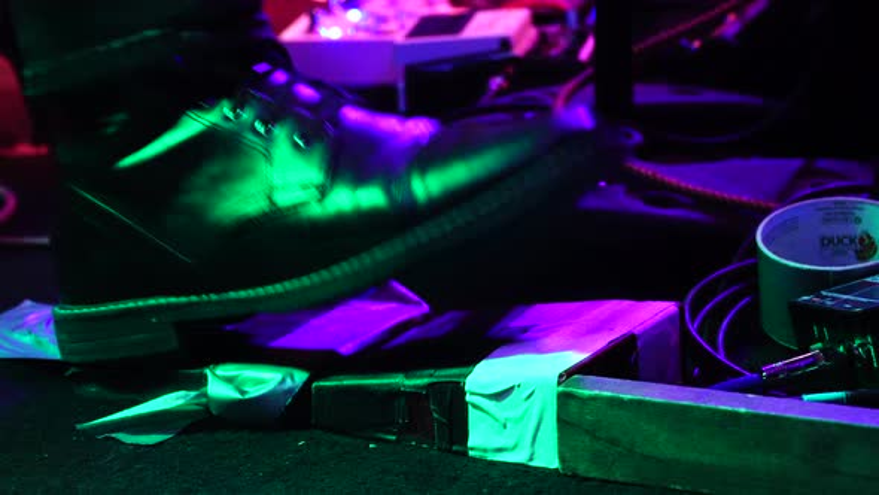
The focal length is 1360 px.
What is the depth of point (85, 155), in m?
0.74
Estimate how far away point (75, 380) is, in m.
0.80
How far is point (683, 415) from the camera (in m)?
0.62
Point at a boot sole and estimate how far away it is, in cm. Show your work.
Pixel: (313, 288)
Endpoints: (63, 355), (590, 154)
Size in pixels = √((590 - 63)² + (355 - 154)²) = 564 px
Real size ≈ 29.5 cm
Depth = focal length · real size / size in pixels = 1360 · 29.5 / 564 = 71.1 cm
